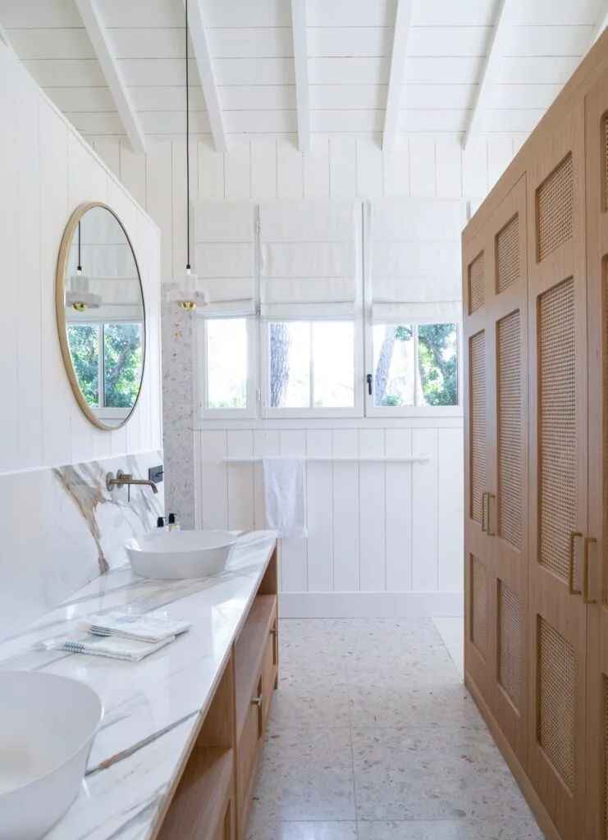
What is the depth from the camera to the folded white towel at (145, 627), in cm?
128.6
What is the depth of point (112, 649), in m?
1.19
